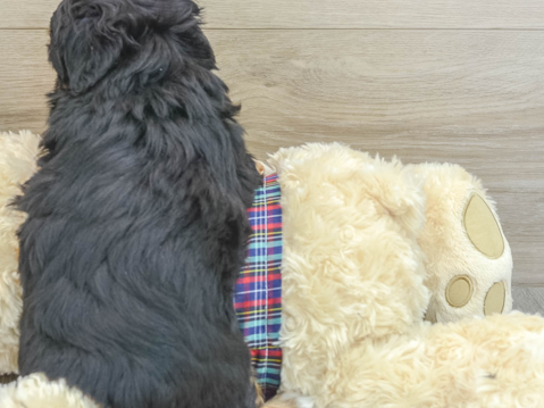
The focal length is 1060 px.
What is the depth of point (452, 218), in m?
0.711
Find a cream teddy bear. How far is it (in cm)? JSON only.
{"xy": [336, 341], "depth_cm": 65.1}
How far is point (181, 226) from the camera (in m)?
0.606
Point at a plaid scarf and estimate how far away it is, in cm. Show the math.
Position in the image: (264, 285)
Edges: (266, 399), (268, 174)
Apparent size = √((268 - 266)² + (399 - 174)²) = 225 px
Actual size ≈ 13.9 cm
Distance = focal length · actual size / apparent size = 1060 · 13.9 / 225 = 65.5 cm
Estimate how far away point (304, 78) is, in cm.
78.1
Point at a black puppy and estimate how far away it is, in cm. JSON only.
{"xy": [141, 225], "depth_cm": 60.0}
